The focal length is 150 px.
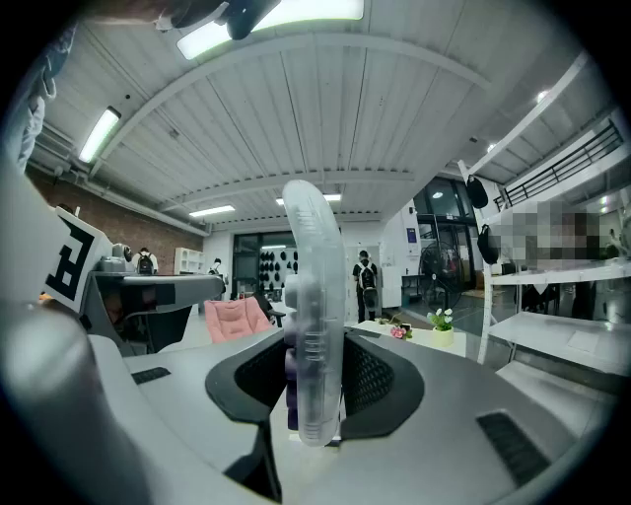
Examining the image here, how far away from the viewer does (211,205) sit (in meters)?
3.225

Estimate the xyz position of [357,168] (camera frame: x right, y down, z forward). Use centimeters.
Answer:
(68.9, -147.8, 230.3)

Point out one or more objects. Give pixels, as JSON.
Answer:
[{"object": "calculator", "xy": [313, 317]}]

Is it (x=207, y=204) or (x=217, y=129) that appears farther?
(x=207, y=204)

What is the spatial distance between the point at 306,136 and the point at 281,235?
325.6 cm

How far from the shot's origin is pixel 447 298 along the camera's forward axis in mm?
1305

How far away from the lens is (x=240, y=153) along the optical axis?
182.8cm

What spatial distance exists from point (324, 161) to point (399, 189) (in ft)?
5.952

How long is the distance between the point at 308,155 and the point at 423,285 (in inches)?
167.04

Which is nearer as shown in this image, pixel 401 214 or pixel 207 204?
pixel 207 204

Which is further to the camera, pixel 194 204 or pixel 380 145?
pixel 194 204

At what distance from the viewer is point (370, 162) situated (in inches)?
84.32

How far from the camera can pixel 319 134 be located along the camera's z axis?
160.9 cm

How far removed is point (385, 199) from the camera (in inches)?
132.49

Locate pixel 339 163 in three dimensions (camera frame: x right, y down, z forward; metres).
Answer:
(0.365, -1.485, 2.195)

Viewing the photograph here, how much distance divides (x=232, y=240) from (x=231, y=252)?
429 mm

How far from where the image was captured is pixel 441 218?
436.8 centimetres

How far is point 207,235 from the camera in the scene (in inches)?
165.44
